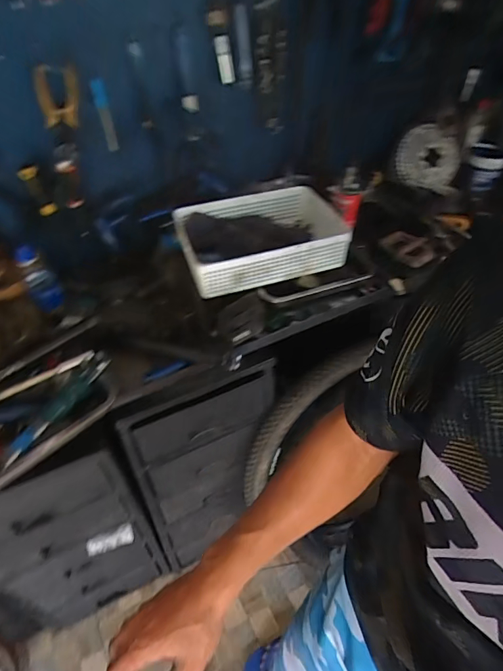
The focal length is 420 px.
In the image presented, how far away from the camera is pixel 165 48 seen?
77.2 centimetres

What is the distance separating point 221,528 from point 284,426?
0.492 m

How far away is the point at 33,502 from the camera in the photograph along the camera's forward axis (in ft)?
2.521

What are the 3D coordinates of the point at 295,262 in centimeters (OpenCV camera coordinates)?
(8.7, -14.6, 84.8)

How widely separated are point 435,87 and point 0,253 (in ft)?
3.742

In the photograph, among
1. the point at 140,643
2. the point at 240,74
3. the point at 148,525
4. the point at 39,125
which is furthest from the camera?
the point at 148,525

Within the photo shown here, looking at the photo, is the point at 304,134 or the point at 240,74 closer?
the point at 240,74

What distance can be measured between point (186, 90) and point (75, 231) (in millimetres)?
369

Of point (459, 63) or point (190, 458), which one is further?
point (459, 63)

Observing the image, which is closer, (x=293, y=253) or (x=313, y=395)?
(x=293, y=253)

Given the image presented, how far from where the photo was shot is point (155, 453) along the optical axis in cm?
90.5

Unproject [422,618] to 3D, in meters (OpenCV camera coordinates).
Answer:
(0.137, 0.227, 0.331)

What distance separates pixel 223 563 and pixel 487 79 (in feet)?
4.456

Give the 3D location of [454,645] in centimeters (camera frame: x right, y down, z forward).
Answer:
(14.7, 22.5, 30.0)

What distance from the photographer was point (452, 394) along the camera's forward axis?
0.700ft

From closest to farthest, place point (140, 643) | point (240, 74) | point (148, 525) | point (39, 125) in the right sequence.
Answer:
point (140, 643) → point (39, 125) → point (240, 74) → point (148, 525)

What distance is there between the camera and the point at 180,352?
0.760 meters

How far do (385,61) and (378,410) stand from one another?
94.8 centimetres

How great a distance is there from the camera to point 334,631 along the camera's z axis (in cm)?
53.6

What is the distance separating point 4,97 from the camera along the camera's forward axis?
2.315 feet

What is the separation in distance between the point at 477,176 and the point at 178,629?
1.251m

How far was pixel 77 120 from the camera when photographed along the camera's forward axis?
0.807 metres

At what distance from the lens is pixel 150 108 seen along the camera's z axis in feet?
2.749
